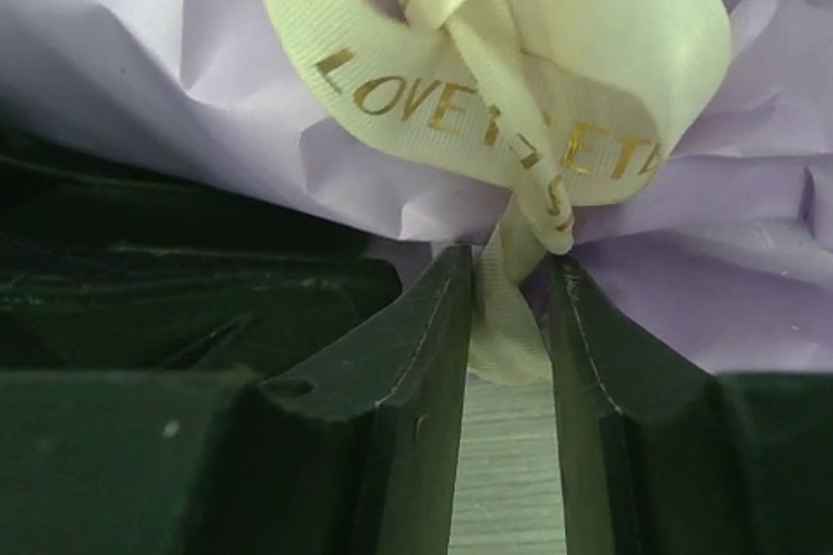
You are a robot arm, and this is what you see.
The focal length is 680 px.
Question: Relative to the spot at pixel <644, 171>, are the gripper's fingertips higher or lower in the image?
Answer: Lower.

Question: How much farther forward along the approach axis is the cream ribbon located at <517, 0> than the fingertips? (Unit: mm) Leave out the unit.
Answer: 14

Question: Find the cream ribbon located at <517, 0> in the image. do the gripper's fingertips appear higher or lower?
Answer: Lower.

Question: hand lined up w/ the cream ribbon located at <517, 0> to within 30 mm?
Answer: No.

